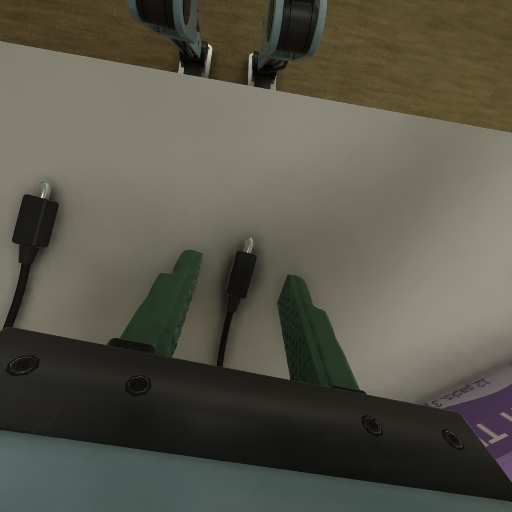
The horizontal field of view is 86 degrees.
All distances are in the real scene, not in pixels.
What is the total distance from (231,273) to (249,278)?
0.037 feet

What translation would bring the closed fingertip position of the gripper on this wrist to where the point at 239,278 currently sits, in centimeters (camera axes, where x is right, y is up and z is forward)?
(-0.2, -0.1, 1.4)

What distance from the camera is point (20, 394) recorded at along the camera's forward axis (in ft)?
0.15

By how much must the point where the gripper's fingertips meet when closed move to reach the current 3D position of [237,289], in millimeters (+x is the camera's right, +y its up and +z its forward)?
(-3, -8, 14)

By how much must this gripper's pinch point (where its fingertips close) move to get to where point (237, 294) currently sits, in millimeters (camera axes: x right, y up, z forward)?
(-3, -11, 14)

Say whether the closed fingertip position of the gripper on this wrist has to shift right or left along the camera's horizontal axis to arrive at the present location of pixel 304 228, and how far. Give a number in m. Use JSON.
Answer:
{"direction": "right", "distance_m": 0.040}

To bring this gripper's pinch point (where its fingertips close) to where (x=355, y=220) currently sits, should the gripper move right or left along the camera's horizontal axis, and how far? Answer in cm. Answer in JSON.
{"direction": "right", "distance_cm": 7.6}

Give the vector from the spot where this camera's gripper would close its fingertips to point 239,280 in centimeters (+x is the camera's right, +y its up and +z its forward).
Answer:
(-0.2, -0.2, 1.4)

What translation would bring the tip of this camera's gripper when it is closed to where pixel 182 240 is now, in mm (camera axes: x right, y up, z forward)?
(-38, 22, 21)

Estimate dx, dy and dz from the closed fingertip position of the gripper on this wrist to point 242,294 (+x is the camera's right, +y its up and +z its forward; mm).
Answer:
(0, -11, 14)

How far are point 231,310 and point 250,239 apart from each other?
1.78 inches

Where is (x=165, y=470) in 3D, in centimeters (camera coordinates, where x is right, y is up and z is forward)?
(-1.4, -3.2, 4.2)

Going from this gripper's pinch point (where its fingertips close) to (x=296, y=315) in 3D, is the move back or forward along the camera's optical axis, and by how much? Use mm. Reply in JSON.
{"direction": "back", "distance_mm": 32}

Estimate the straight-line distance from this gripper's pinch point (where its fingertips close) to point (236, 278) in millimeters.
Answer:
14

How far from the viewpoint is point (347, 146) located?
18.5 cm

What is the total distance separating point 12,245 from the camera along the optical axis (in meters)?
0.16

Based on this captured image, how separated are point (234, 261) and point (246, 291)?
0.77 inches

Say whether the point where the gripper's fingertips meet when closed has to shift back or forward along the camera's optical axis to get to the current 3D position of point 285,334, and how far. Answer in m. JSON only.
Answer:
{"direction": "back", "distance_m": 0.025}

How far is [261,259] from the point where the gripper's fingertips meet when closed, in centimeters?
3.2

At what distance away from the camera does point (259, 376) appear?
6.4cm
